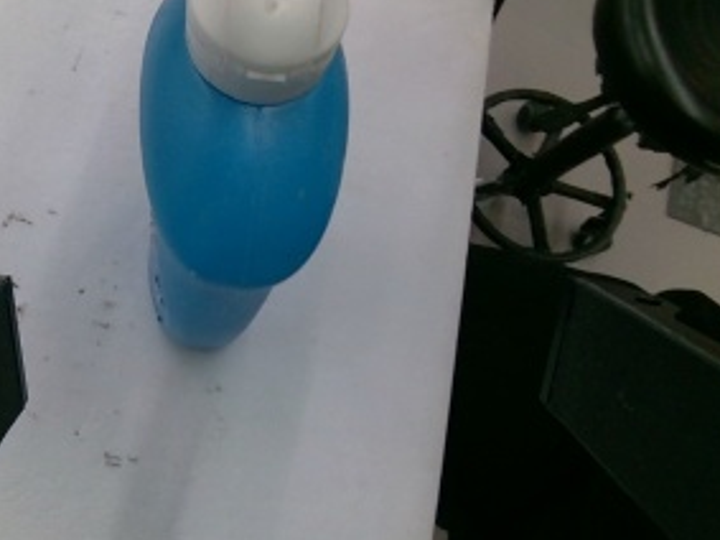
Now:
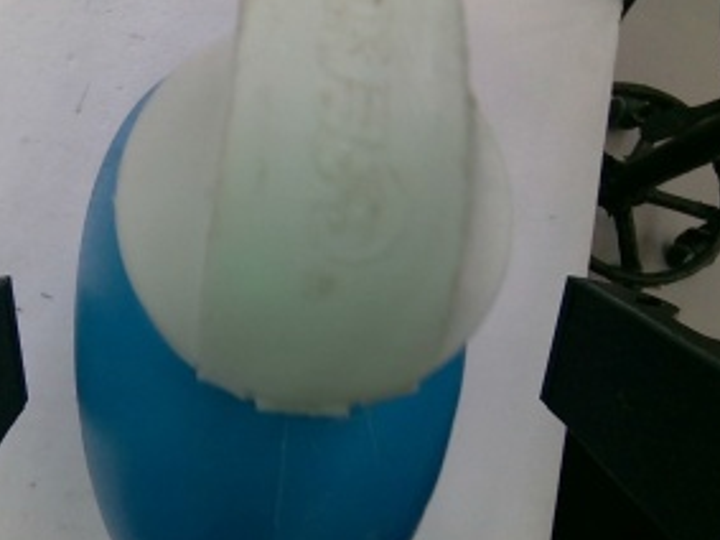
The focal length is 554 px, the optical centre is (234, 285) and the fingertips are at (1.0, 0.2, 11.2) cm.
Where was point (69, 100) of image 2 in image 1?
[67, 61]
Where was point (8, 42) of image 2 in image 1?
[15, 14]
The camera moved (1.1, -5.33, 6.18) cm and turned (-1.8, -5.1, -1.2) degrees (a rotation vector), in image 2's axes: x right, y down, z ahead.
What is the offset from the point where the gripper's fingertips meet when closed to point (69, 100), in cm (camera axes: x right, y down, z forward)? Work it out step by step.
Match in image 1: (67, 61)
Lens distortion: small
Without the rotation = (67, 61) rotated by (1.8, 5.1, 1.2) degrees = (123, 43)
Disparity in y = 43 - 100 = -57 px
Pixels from centre = 43 - 285 = -242 px
Depth = (focal length * move down - pixels from centre * move ahead) / disparity = (554 * (-5.33) - (-242) * 6.18) / (-57) = (-2952.82 - (-1495.56)) / (-57) = -1457.26 / (-57) = 25.6 cm
Right of the camera = (x - centre x) * depth / focal length = (69 - 234) * 25.6 / 554 = -7.6 cm
Down from the camera = (y - centre y) * depth / focal length = (100 - 285) * 25.6 / 554 = -8.5 cm
From the fingertips = (right, down, depth) - fingertips = (-7.6, -8.5, 25.6) - (1.0, 0.2, 11.2) = (-8.6, -8.7, 14.4) cm
Is that point where the fingertips would close? no
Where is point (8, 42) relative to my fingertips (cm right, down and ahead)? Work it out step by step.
Match in image 1: (15, 14)
Lens distortion: small
Without the rotation = (15, 14) rotated by (1.8, 5.1, 1.2) degrees = (73, -3)
Disparity in x = 73 - 8 = 65 px
Pixels from centre = 73 - 234 = -161 px
Depth = (focal length * move right - pixels from centre * move ahead) / disparity = (554 * 1.1 - (-161) * 6.18) / 65 = (609.4 - (-994.98)) / 65 = 1604.38 / 65 = 24.7 cm
Right of the camera = (x - centre x) * depth / focal length = (8 - 234) * 24.7 / 554 = -10.1 cm
Down from the camera = (y - centre y) * depth / focal length = (42 - 285) * 24.7 / 554 = -10.8 cm
From the fingertips = (right, down, depth) - fingertips = (-10.1, -10.8, 24.7) - (1.0, 0.2, 11.2) = (-11.1, -11.0, 13.5) cm
Is that point where the fingertips would close? no
